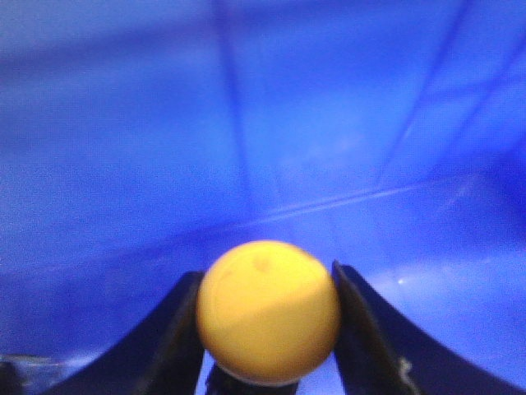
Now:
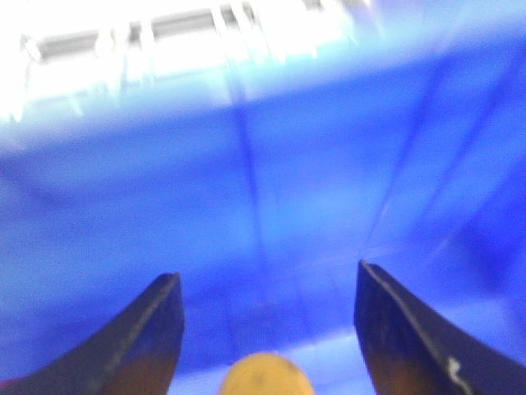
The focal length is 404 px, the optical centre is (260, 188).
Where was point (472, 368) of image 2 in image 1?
on the gripper
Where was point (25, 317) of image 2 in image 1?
out of view
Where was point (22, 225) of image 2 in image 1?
out of view
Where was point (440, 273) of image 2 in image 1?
[465, 216]
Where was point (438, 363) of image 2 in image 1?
on the gripper
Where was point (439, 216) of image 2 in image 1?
[475, 142]
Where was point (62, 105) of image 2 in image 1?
out of view
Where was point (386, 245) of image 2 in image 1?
[403, 181]
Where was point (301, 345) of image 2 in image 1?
hidden
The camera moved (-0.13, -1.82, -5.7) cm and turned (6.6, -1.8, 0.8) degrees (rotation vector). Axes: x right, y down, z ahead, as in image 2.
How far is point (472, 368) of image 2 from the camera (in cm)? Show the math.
In image 1: it moves with the camera, so can't triangulate
Depth ≈ 6.7 cm
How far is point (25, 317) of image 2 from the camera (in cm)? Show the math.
In image 1: out of view, so can't triangulate
Depth ≈ 23.6 cm
